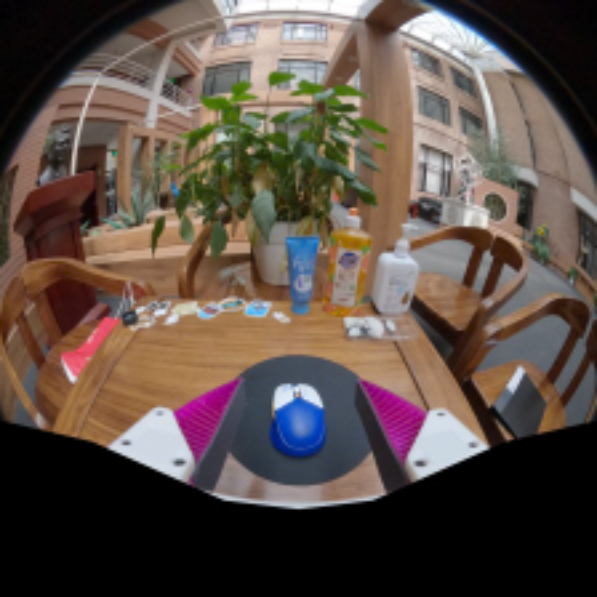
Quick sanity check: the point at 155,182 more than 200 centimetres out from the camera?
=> yes
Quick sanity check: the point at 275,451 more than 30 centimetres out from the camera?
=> no
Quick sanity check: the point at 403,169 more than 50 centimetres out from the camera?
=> yes
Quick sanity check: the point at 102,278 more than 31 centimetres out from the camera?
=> yes
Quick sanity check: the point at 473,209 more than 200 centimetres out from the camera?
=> yes
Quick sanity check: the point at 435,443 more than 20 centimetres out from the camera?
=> no
